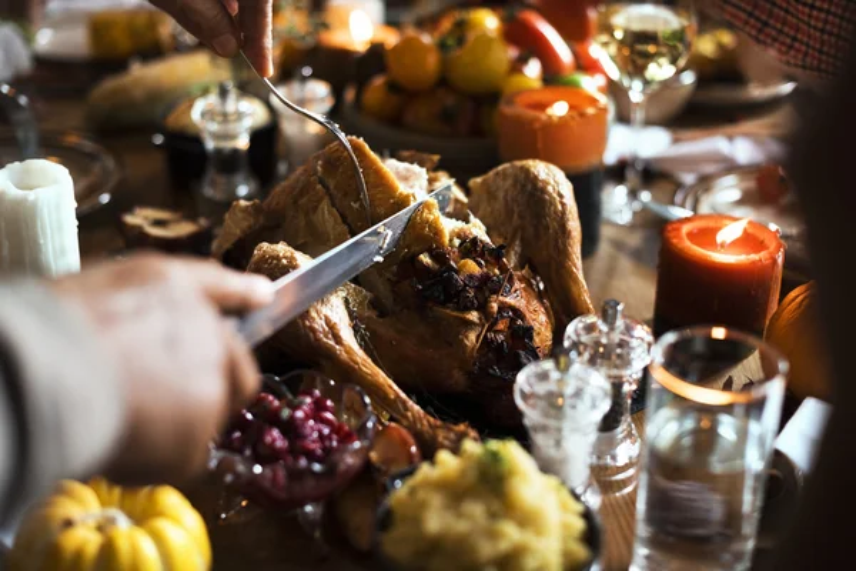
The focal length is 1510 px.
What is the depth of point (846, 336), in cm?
80.5
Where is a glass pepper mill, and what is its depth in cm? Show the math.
Pixel: (624, 377)
Endpoints: (608, 300), (619, 493)
Size in pixels = sqrt((619 - 608)**2 + (493 - 300)**2) = 193 px
Real size ~ 13.6 cm
Distance = focal length * real size / size in pixels = 1510 * 13.6 / 193 = 106.4 cm
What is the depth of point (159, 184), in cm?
154.8
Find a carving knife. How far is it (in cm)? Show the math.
Pixel: (331, 271)
Endpoints: (240, 334), (451, 186)
Size in pixels = sqrt((451 - 240)**2 + (334 - 186)**2) = 258 px
Real size ~ 18.1 cm
Distance = focal length * real size / size in pixels = 1510 * 18.1 / 258 = 105.9 cm
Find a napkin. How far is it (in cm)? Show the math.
Pixel: (689, 152)
Endpoints: (607, 147), (783, 156)
Size in pixels = sqrt((783 - 607)**2 + (156 - 147)**2) = 176 px
Real size ~ 18.2 cm
Distance = focal length * real size / size in pixels = 1510 * 18.2 / 176 = 156.1 cm
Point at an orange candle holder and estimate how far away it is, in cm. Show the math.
Pixel: (561, 143)
Endpoints: (531, 90), (599, 240)
Size in pixels = sqrt((599 - 531)**2 + (240 - 90)**2) = 165 px
Real size ~ 14.8 cm
Distance = focal length * real size / size in pixels = 1510 * 14.8 / 165 = 135.4 cm
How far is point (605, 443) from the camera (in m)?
1.085
